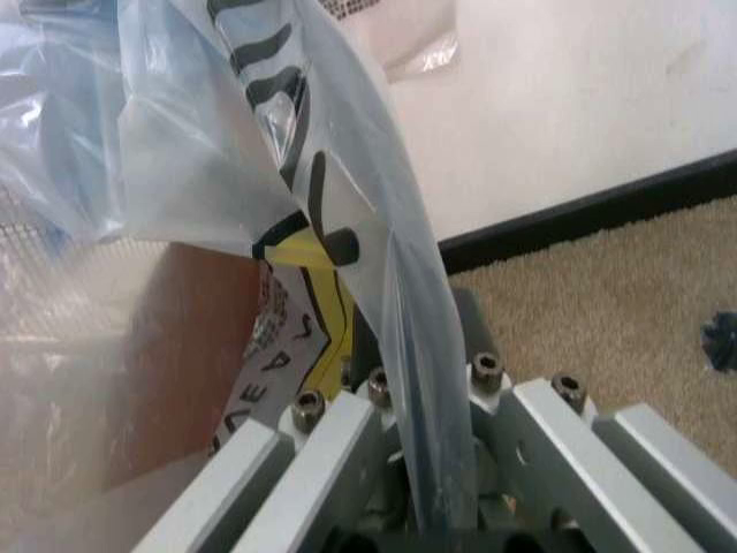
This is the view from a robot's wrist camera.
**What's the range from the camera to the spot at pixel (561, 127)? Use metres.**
It's roughly 0.392 metres from the lens.

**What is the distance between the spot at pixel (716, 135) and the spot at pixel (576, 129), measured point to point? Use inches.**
~6.1 inches

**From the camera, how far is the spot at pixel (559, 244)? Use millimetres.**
The spot at pixel (559, 244) sits about 479 millimetres away.

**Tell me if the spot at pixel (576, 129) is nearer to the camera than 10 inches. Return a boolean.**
False

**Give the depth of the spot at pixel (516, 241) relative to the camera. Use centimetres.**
Depth: 47.9 centimetres.

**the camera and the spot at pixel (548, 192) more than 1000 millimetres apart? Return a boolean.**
False

